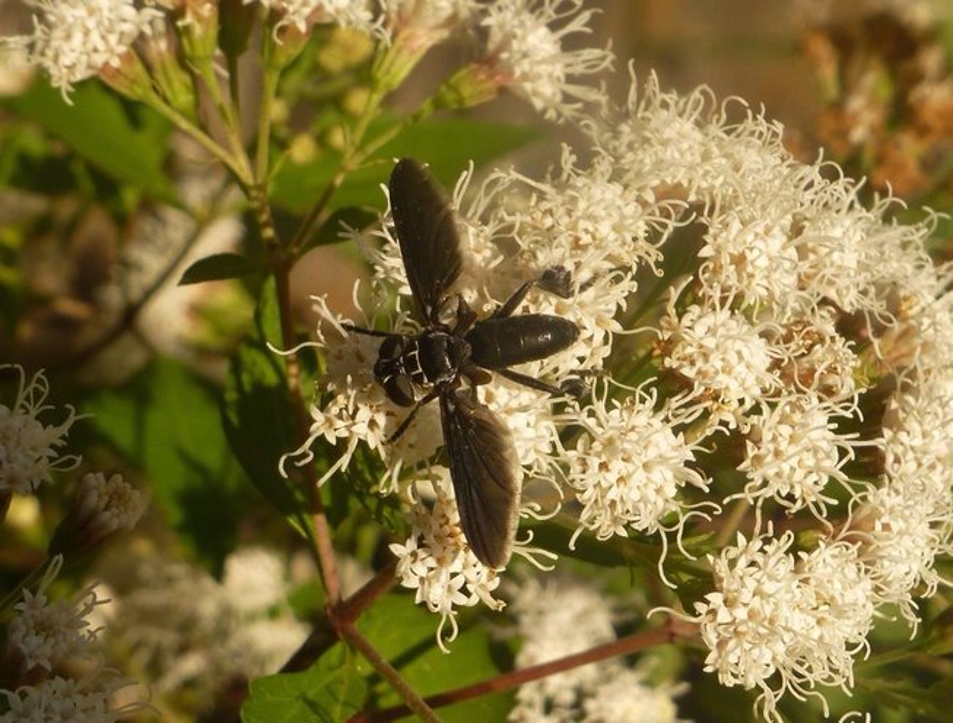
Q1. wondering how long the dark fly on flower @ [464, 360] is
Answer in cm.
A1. ~2.0 centimeters

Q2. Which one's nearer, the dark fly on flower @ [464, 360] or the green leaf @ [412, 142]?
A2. The dark fly on flower

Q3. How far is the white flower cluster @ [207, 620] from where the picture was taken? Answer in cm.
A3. ~12.6 centimeters

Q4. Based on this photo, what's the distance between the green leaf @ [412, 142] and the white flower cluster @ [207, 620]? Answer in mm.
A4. ~36 millimeters

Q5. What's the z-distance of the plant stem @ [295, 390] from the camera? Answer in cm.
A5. ~9.6 centimeters

